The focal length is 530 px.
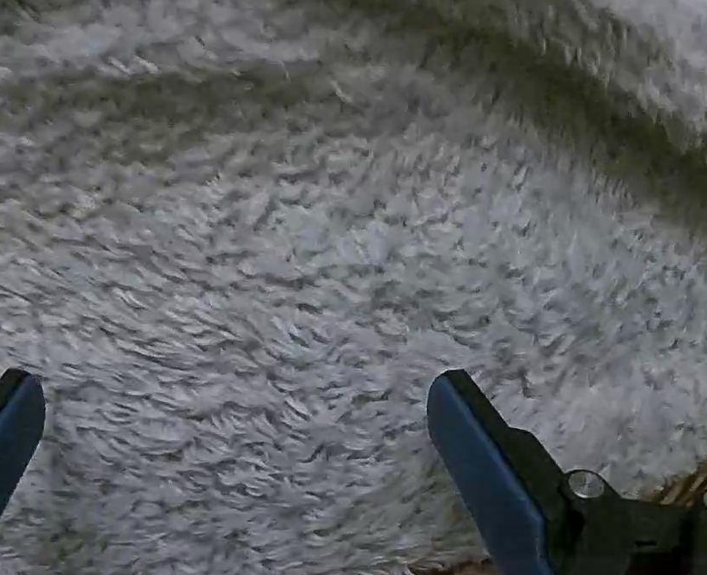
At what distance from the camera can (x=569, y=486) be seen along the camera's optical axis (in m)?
0.08

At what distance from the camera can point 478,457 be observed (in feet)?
0.34

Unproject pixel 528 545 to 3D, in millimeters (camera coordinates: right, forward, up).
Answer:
(31, 77, -43)

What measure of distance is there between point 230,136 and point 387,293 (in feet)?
0.20

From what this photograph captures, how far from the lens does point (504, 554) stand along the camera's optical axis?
0.09 meters

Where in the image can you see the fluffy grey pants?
[196, 193]

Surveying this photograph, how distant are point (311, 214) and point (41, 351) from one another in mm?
82

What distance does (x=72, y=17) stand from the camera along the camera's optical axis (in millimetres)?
111

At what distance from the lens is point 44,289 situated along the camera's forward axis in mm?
123

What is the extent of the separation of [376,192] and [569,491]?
0.302 feet

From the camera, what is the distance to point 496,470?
94mm

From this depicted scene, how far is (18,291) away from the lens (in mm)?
121

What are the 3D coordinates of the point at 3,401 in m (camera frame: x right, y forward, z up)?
(-0.069, 0.088, -0.025)

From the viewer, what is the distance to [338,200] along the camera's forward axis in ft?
0.46
